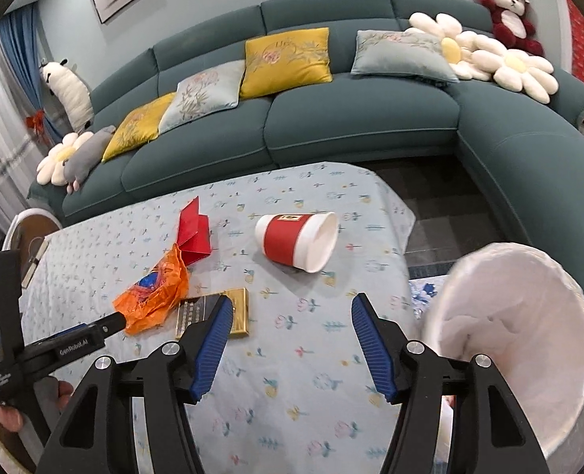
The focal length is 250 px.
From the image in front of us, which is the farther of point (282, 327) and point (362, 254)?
point (362, 254)

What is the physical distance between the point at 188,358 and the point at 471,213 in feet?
3.362

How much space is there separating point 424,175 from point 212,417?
1114 mm

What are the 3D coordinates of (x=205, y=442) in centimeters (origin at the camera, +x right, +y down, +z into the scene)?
(-8.6, 20.4, 16.9)

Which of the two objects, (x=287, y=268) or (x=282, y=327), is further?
(x=287, y=268)

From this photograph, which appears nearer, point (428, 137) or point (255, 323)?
point (255, 323)

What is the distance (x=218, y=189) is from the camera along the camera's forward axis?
0.441 meters

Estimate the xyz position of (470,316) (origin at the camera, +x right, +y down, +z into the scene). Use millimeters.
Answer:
(270, 120, 286)

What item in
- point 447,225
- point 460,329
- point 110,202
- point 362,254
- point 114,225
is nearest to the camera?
point 362,254

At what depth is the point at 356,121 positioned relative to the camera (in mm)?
696

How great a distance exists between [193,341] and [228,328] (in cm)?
2.7

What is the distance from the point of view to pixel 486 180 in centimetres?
52.6

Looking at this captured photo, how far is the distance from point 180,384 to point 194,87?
1.180m

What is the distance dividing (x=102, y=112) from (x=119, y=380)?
199.0 cm

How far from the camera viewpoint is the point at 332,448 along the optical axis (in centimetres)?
15.0

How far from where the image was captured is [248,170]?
0.845 m

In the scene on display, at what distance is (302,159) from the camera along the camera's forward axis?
31.54 inches

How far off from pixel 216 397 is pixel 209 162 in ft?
2.552

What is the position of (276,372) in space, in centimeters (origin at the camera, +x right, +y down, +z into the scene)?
(-1.5, 13.0, 21.1)

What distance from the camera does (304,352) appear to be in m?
0.218

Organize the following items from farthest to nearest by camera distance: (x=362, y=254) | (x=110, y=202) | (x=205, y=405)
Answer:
(x=110, y=202)
(x=362, y=254)
(x=205, y=405)

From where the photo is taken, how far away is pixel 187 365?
71 mm

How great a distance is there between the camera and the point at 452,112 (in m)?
0.622
